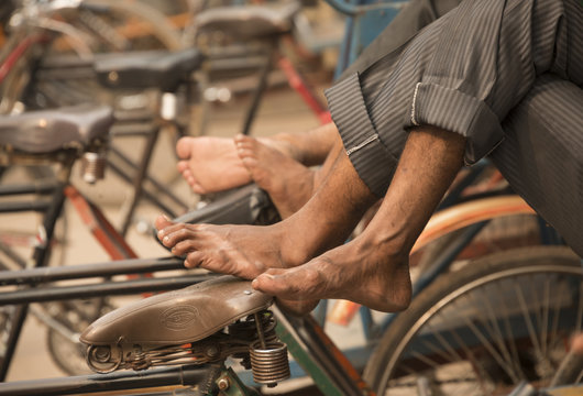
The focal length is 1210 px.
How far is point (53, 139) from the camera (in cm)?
206.4
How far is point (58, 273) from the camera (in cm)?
175.7
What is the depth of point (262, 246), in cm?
172.1
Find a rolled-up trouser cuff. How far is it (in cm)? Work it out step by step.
Location: (360, 135)
Edges: (338, 83), (384, 194)
Span in pixels = sqrt((384 - 338)**2 + (194 - 83)**2) = 120 px
Actual span ~ 17.2 cm
Distance = focal length * actual span / span in pixels = 1210 * 17.2 / 120 = 173.4 cm
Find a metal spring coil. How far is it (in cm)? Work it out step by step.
Location: (270, 363)
Edges: (268, 342), (271, 384)
Span in pixels = sqrt((271 - 268)**2 + (384 - 342)**2) = 42 px
Actual span ~ 5.4 cm
Distance = focal length * actual span / span in pixels = 1210 * 5.4 / 42 = 155.6 cm
